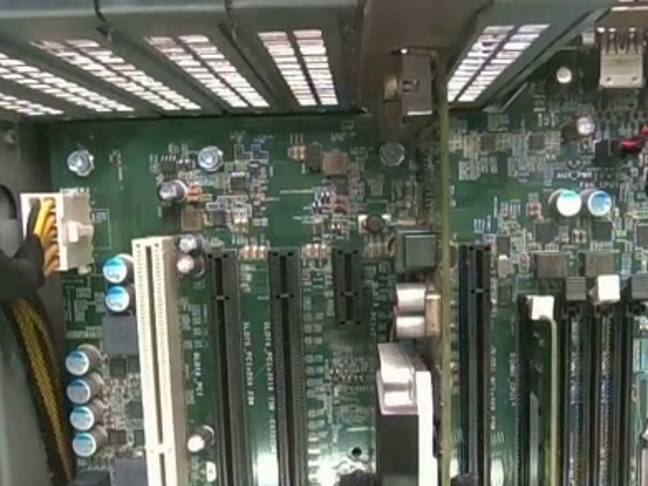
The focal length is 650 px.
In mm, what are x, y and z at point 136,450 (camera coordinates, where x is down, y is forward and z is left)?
(70, 221, 63)

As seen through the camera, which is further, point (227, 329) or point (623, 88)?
point (227, 329)

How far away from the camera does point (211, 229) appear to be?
0.713 ft

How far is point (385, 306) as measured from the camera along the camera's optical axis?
21.5cm

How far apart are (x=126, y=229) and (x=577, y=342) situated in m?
0.153

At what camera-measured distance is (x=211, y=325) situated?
0.218 metres

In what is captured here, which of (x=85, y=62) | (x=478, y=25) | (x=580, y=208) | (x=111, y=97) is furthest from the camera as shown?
(x=580, y=208)

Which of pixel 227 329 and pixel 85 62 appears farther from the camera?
pixel 227 329

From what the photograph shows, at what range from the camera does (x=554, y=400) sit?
8.12 inches

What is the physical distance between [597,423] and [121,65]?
179 millimetres

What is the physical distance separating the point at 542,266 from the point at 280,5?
0.136 metres

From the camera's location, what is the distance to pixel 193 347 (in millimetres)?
219

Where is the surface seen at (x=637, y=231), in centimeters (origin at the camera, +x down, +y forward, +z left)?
(-0.4, 20.8, -10.3)

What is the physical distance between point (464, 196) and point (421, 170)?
0.017 m

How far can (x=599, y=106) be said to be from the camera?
0.207 m

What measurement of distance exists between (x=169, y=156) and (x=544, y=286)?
12.9cm

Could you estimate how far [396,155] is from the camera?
0.697 ft

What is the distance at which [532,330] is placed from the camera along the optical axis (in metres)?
0.208

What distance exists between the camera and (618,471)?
21.0 centimetres

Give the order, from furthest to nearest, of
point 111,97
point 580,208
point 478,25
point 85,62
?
point 580,208 → point 111,97 → point 85,62 → point 478,25

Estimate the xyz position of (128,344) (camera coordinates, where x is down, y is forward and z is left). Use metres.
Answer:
(0.033, 0.216, 0.063)

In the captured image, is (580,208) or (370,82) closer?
(370,82)

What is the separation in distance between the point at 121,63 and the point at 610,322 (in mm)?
164
